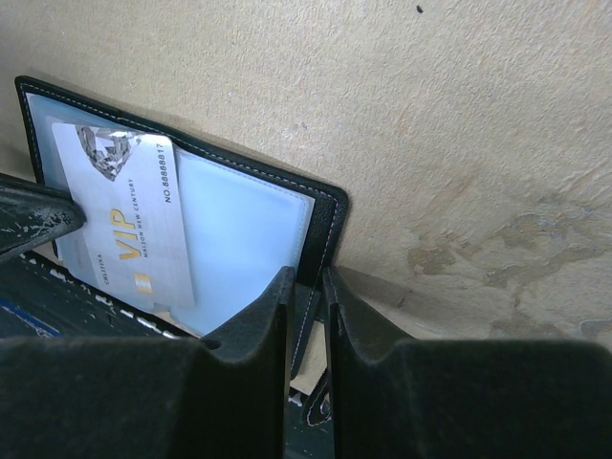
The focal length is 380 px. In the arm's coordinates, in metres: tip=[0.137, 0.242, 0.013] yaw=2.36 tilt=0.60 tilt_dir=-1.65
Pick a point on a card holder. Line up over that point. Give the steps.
Card holder: pixel (255, 217)
Spot straight below the gripper: (309, 274)
Gap right in the image ≈ -0.020 m
Gap up in the image ≈ 0.022 m
Image right, in the arm's axes = (cos(yaw), sin(yaw)) = (cos(2.36), sin(2.36)) = (-0.710, 0.704)
Image up, in the arm's axes = (-sin(yaw), cos(yaw)) = (-0.704, -0.710)
Move = gap right × image right + gap up × image up = -0.020 × (-0.710, 0.704) + 0.022 × (-0.704, -0.710) = (-0.001, -0.030) m
Target = tip + move = (0.137, 0.242) + (-0.001, -0.030) = (0.136, 0.212) m
Distance to move = √((-0.001)² + (-0.030)²) = 0.030 m
Lined up before moving (within 0.02 m)? 0.030 ≥ 0.02, so no
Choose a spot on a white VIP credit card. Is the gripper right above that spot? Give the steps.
White VIP credit card: pixel (120, 172)
Spot straight below the gripper: (309, 274)
Gap right in the image ≈ -0.078 m
Gap up in the image ≈ 0.036 m
Image right, in the arm's axes = (cos(yaw), sin(yaw)) = (cos(2.36), sin(2.36)) = (-0.710, 0.704)
Image up, in the arm's axes = (-sin(yaw), cos(yaw)) = (-0.704, -0.710)
Move = gap right × image right + gap up × image up = -0.078 × (-0.710, 0.704) + 0.036 × (-0.704, -0.710) = (0.030, -0.080) m
Target = tip + move = (0.137, 0.242) + (0.030, -0.080) = (0.167, 0.162) m
Distance to move = √(0.030² + (-0.080)²) = 0.085 m
Lined up (within 0.02 m)? 0.085 ≥ 0.02, so no
